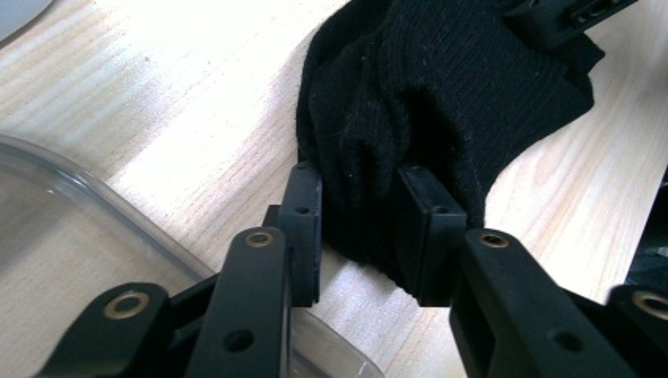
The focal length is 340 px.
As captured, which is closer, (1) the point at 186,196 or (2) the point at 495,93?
(1) the point at 186,196

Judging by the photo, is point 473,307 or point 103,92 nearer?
point 473,307

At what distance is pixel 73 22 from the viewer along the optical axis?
0.097 meters

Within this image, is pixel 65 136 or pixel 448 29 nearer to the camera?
pixel 65 136

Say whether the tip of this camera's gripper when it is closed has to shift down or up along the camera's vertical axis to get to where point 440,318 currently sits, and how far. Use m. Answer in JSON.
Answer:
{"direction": "down", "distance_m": 0.038}

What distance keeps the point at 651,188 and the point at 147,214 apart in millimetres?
230

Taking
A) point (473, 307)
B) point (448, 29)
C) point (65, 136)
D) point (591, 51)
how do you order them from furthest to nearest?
point (591, 51)
point (448, 29)
point (65, 136)
point (473, 307)

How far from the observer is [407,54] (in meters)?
0.090

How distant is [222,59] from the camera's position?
0.110m

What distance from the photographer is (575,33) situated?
0.124 metres

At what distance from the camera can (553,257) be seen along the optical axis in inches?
5.64

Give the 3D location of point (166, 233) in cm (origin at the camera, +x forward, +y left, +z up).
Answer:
(9.5, 4.7, -1.3)

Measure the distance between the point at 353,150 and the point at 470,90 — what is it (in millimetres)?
58

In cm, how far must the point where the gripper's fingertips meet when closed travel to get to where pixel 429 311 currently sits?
4.3

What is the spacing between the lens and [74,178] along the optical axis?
89 millimetres

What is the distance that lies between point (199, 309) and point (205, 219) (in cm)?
3.8

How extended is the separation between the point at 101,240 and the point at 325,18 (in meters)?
0.099

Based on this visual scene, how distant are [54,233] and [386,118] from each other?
9.1 centimetres

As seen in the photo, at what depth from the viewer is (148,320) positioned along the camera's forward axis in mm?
53

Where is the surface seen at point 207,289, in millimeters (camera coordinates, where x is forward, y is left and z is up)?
(67, 25, -20)

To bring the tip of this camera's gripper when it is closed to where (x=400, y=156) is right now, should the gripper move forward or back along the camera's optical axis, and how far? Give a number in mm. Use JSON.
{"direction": "back", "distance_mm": 20}

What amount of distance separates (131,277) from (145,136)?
0.040 m

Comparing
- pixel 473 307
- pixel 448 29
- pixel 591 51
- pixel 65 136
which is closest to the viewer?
pixel 473 307

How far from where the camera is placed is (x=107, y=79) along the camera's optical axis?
0.321ft

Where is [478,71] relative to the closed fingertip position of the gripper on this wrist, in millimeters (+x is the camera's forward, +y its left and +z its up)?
(8, -42, 50)

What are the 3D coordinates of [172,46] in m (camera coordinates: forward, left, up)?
(0.106, 0.050, 0.044)

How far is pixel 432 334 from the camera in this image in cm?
11.7
